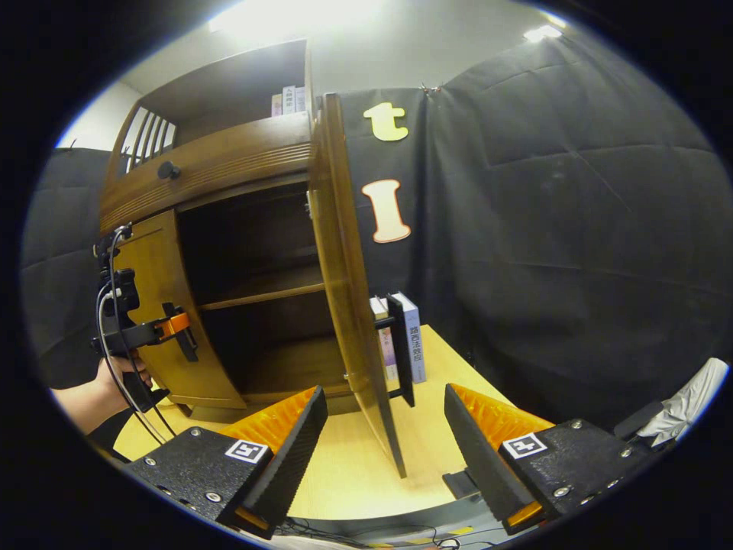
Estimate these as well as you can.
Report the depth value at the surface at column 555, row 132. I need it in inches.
The surface at column 555, row 132 sits about 16 inches away.

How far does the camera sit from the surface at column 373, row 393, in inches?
I'd say 7 inches.

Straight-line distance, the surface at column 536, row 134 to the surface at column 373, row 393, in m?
The distance is about 0.82 metres.

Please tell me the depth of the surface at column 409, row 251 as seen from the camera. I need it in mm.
Looks like 1090 millimetres.

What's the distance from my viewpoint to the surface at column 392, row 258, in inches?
It's about 42 inches away.

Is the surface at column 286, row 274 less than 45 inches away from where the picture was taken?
yep

